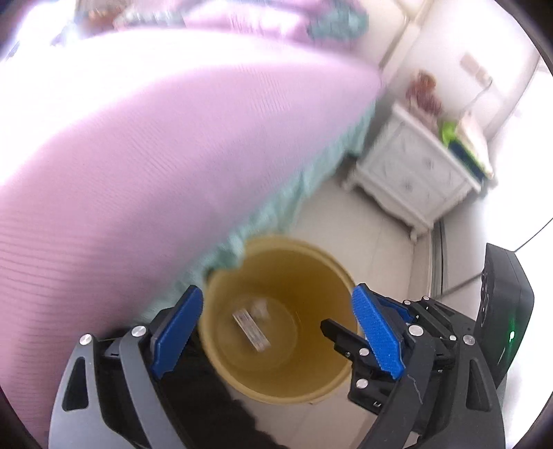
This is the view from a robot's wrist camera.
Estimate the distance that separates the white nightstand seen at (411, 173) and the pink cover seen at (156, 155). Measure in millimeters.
905 mm.

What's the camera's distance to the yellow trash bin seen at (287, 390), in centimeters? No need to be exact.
30 cm.

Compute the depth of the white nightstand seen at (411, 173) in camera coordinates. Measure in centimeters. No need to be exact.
73 cm.

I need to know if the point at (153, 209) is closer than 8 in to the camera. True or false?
True.

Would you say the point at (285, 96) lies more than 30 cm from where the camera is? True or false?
False.

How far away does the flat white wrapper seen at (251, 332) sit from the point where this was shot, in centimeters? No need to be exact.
49 cm.

